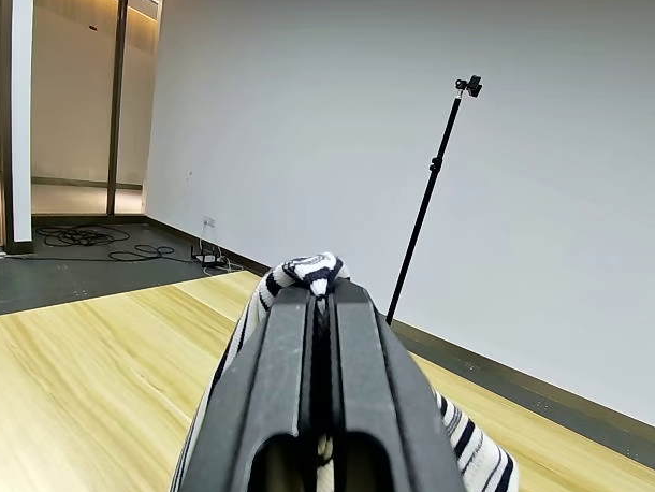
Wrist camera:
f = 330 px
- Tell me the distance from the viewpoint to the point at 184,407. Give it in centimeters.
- 50.7cm
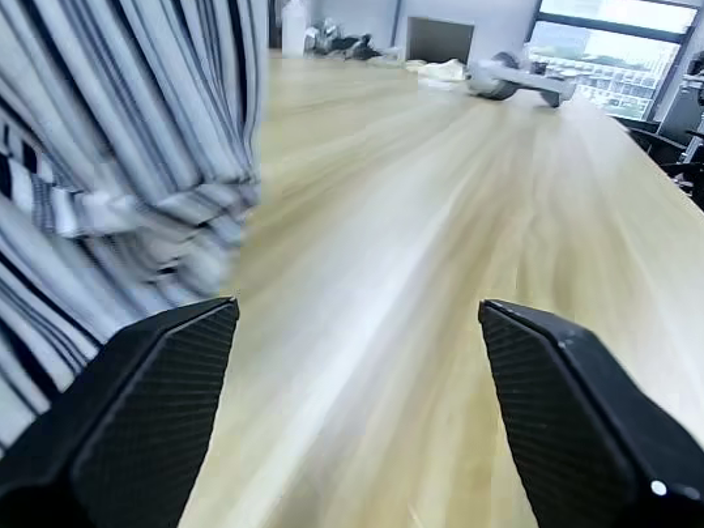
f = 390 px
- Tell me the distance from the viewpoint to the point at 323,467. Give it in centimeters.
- 12.2cm
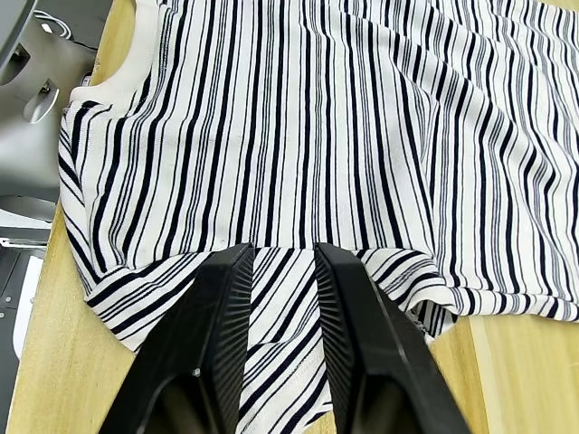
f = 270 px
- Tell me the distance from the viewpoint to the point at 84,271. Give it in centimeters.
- 13.9cm
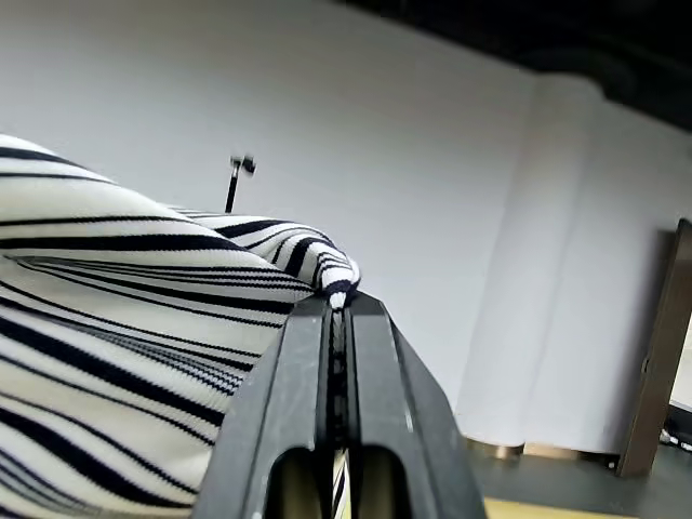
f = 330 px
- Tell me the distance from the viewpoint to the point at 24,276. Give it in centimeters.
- 10.4cm
